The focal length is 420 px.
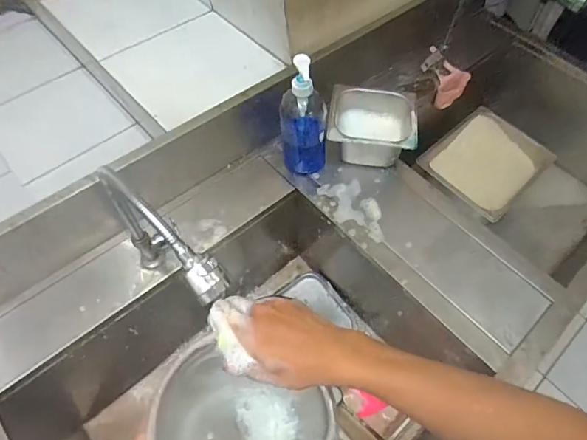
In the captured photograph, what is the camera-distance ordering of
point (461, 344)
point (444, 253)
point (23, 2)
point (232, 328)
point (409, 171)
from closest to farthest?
1. point (232, 328)
2. point (461, 344)
3. point (444, 253)
4. point (409, 171)
5. point (23, 2)

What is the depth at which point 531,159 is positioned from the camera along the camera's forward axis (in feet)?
4.147

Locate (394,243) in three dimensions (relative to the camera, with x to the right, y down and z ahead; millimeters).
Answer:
(201, 47, 814)

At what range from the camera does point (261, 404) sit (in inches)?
18.95

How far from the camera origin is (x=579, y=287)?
784 millimetres

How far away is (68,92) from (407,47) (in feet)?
3.138

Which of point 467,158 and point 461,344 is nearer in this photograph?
point 461,344

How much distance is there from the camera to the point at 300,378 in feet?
1.283

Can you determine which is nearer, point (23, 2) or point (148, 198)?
point (148, 198)

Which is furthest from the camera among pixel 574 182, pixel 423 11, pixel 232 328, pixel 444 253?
pixel 574 182

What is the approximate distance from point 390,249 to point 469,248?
6.26 inches

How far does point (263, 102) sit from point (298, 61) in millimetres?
198

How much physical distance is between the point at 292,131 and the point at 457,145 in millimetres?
751

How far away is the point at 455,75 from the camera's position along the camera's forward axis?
1129mm

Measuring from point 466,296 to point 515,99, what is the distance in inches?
41.81

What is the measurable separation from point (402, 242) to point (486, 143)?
2.261ft

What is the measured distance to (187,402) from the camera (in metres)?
0.464

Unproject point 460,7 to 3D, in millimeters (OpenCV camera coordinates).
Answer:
(401, -512, 972)

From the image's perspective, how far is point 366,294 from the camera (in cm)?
94.5

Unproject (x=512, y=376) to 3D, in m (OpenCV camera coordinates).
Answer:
(0.363, 0.261, 0.665)

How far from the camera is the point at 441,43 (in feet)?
3.559

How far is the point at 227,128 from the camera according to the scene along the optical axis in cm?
89.1

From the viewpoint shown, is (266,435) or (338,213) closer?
(266,435)
